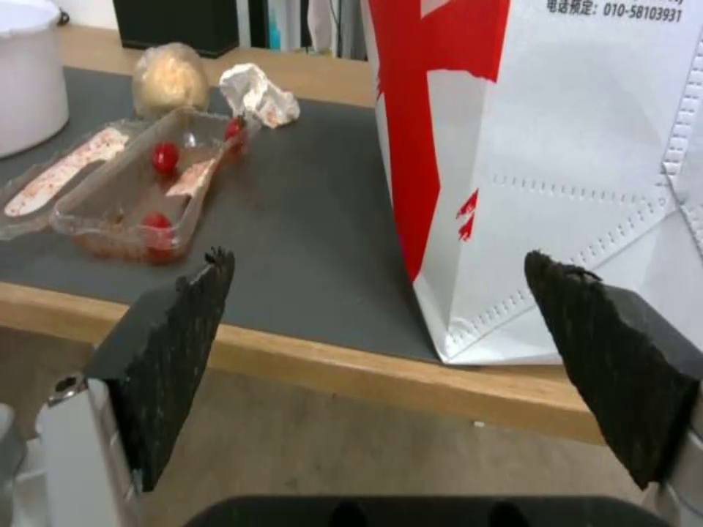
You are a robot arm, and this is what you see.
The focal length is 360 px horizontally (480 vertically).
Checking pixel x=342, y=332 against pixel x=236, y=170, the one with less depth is pixel x=342, y=332.
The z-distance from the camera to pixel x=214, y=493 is 87.1 centimetres.
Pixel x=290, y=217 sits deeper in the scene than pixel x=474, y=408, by 12.1 centimetres.
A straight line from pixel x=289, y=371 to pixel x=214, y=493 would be 78.3 centimetres long.
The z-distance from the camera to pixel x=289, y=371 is 24.7 centimetres.
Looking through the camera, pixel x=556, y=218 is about 19.2 centimetres away.
